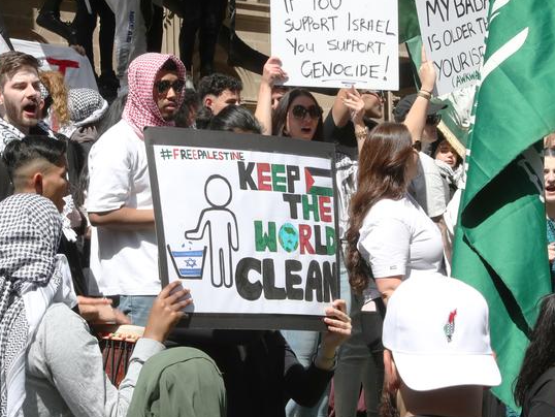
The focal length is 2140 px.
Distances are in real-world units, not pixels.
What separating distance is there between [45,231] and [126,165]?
2.14m

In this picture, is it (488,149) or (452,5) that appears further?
(452,5)

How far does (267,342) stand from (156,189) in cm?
96

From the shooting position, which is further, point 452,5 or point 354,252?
point 452,5

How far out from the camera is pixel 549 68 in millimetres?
8768

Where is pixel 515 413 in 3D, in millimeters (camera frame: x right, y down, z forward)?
(1120, 964, 10089)

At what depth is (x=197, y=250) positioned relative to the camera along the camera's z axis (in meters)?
7.44

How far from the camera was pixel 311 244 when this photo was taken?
26.1ft

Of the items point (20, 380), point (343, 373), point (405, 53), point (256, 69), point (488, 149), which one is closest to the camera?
point (20, 380)

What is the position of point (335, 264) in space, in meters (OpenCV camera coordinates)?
(0.22, 0.21, 8.06)

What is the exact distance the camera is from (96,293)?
367 inches

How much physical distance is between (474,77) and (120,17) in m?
2.43

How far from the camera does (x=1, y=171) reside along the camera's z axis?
10.0m

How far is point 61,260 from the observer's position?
7330mm

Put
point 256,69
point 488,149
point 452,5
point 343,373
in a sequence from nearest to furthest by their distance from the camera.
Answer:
point 488,149
point 343,373
point 452,5
point 256,69

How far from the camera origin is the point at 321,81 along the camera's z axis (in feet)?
39.3

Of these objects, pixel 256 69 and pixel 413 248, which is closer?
pixel 413 248

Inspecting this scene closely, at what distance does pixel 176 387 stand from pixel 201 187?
4.96ft

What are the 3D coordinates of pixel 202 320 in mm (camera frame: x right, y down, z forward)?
(-257, 385, 7376)

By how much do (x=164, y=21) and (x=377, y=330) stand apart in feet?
43.5

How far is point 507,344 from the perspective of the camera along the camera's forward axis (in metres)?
8.60

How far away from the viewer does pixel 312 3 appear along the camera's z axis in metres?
12.1

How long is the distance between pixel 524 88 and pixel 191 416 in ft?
10.5
